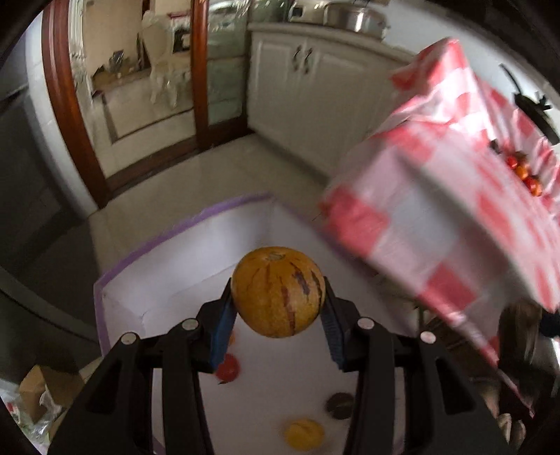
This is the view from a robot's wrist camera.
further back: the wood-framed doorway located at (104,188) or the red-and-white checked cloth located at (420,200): The wood-framed doorway.
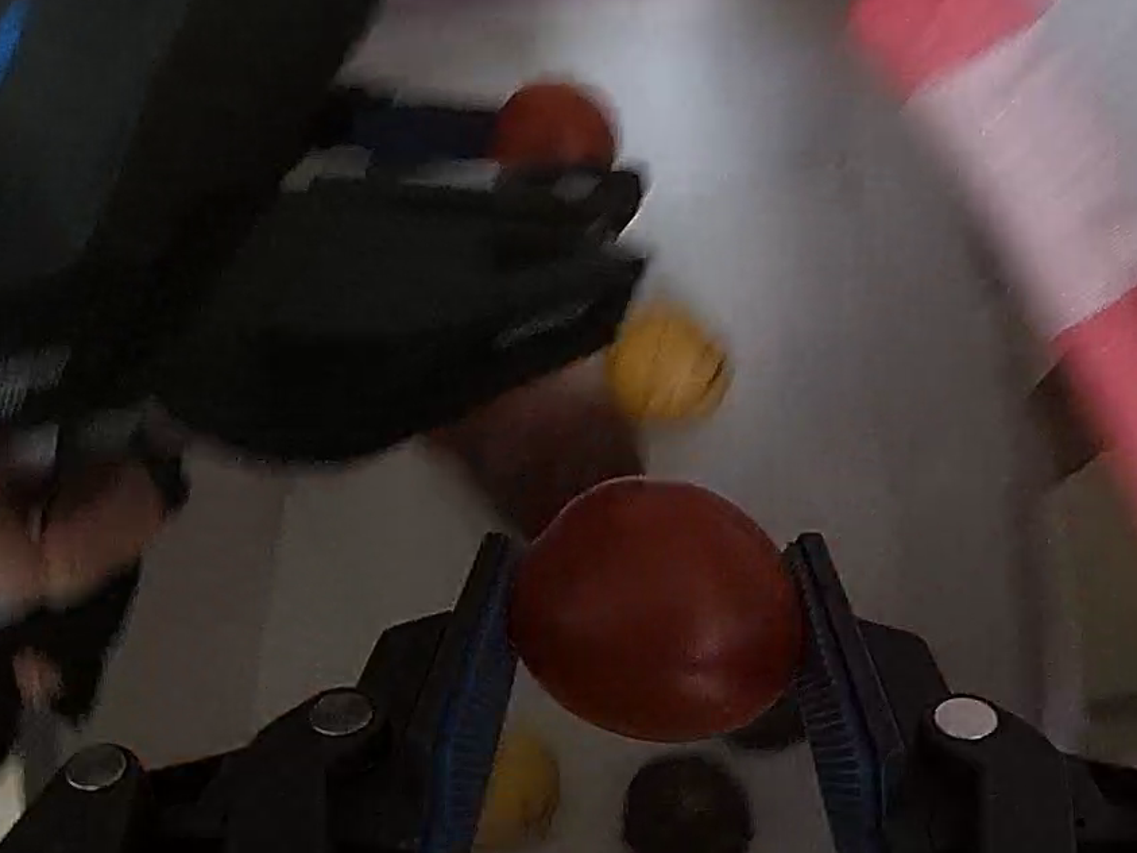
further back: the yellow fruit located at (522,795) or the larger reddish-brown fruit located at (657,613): The yellow fruit.
